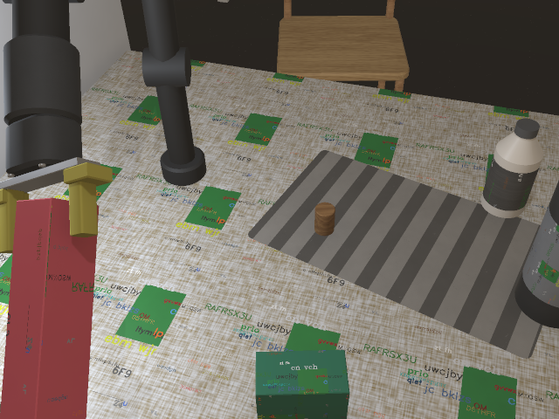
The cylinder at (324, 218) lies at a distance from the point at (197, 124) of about 0.354 m.
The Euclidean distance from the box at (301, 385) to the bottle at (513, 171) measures 0.436 m.
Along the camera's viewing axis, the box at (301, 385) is 0.624 m out.
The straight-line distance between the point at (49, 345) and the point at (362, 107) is 0.824 m.
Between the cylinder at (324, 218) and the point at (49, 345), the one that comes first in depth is the point at (49, 345).
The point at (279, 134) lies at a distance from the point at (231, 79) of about 0.206 m.
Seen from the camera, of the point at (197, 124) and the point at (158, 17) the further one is the point at (197, 124).
